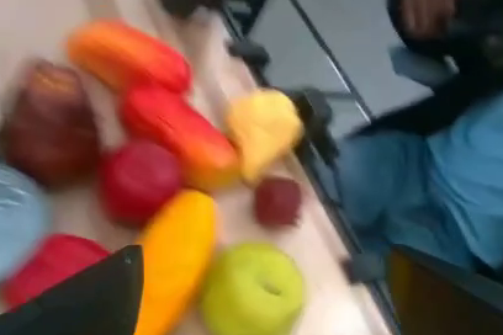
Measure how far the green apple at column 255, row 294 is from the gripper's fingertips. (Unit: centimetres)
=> roughly 15.2 cm
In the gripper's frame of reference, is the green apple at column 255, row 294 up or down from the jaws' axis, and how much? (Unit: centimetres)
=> down by 9.2 cm
